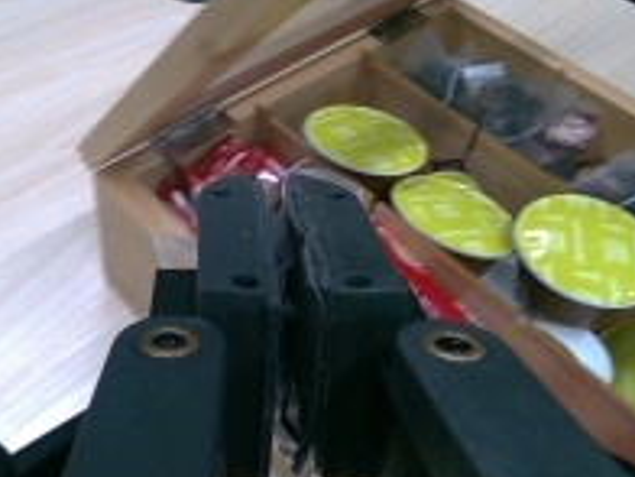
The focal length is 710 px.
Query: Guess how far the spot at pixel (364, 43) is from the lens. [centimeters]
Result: 35 cm.
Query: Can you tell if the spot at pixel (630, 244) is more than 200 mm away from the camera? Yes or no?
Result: Yes.
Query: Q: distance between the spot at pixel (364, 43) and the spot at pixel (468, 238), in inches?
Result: 5 in.
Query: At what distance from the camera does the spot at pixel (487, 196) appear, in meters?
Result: 0.33 m.
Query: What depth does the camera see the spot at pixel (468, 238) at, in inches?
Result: 11 in.
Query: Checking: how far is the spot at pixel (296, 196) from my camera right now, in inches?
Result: 5 in.
